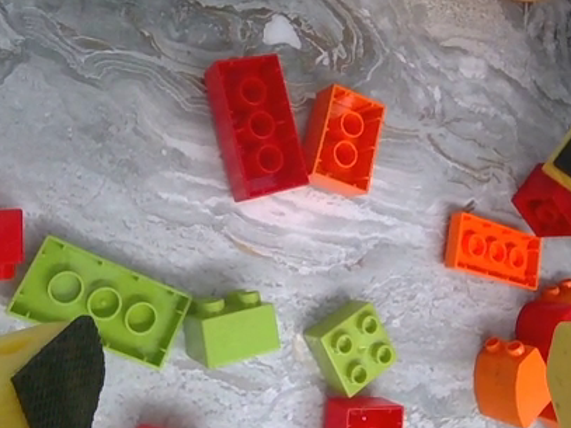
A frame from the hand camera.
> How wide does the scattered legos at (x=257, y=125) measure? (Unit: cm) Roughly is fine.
It's about 4 cm across.
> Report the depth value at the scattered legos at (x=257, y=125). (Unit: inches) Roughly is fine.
About 10 in.
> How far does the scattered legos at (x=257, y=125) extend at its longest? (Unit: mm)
That's around 63 mm.
